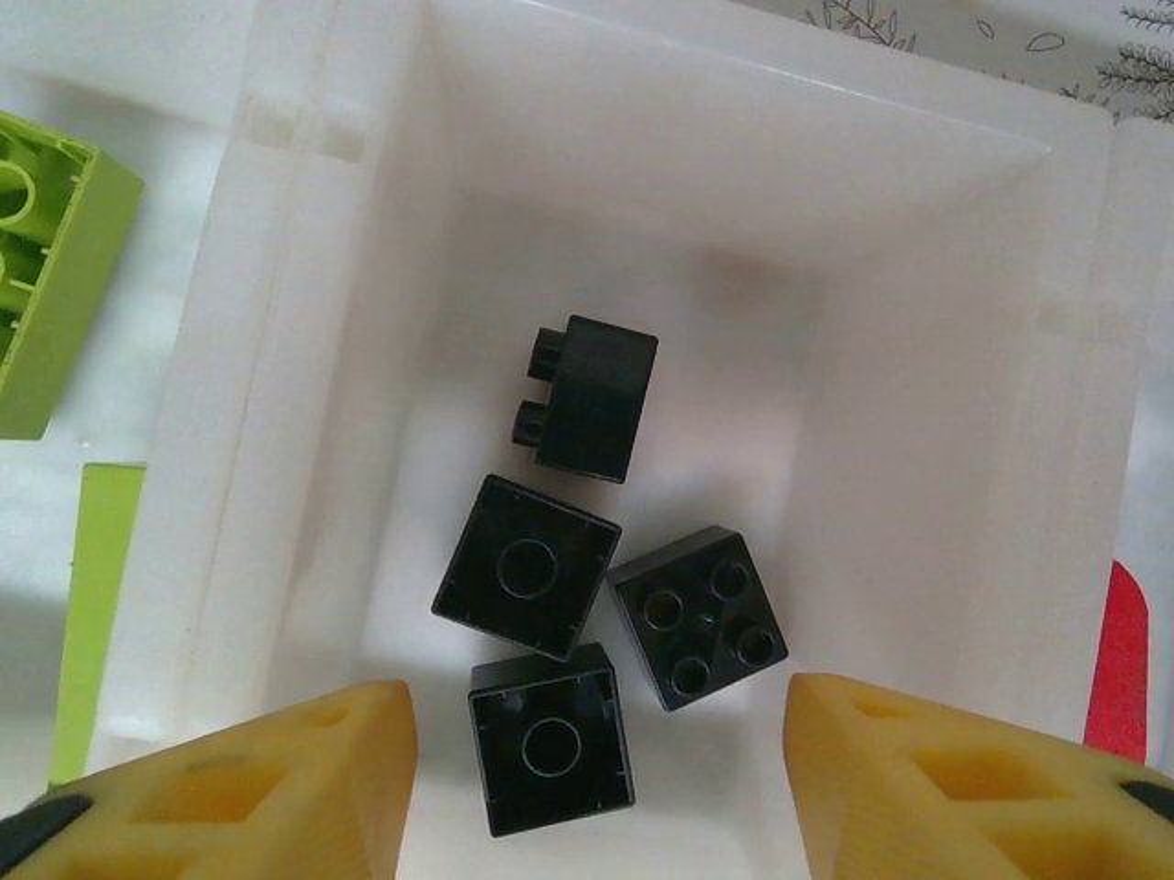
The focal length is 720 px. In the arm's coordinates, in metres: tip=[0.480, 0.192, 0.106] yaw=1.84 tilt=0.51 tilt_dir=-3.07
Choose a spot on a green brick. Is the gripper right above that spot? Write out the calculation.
Green brick: at (46, 292)
Where the gripper would land: (565, 624)
Error right in the picture ~ -0.106 m
Error up in the picture ~ 0.071 m
Picture right, in the arm's axes = (cos(yaw), sin(yaw)) = (cos(1.84), sin(1.84)) = (-0.266, 0.964)
Picture up, in the arm's axes = (-sin(yaw), cos(yaw)) = (-0.964, -0.266)
Move = error right * picture right + error up * picture up = -0.106 * (-0.266, 0.964) + 0.071 * (-0.964, -0.266) = (-0.040, -0.121) m
New position = tip + move = (0.480, 0.192) + (-0.040, -0.121) = (0.440, 0.071) m
Length of the move = sqrt((-0.040)**2 + (-0.121)**2) = 0.127 m
Lined up (within 0.02 m)? 0.127 >= 0.02, so no
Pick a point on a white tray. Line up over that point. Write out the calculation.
White tray: at (296, 369)
Where the gripper would land: (565, 624)
Error right in the picture ~ -0.041 m
Error up in the picture ~ 0.047 m
Picture right, in the arm's axes = (cos(yaw), sin(yaw)) = (cos(1.84), sin(1.84)) = (-0.266, 0.964)
Picture up, in the arm's axes = (-sin(yaw), cos(yaw)) = (-0.964, -0.266)
Move = error right * picture right + error up * picture up = -0.041 * (-0.266, 0.964) + 0.047 * (-0.964, -0.266) = (-0.034, -0.052) m
New position = tip + move = (0.480, 0.192) + (-0.034, -0.052) = (0.446, 0.140) m
Length of the move = sqrt((-0.034)**2 + (-0.052)**2) = 0.062 m
Already lined up (within 0.02 m)? 0.062 >= 0.02, so no
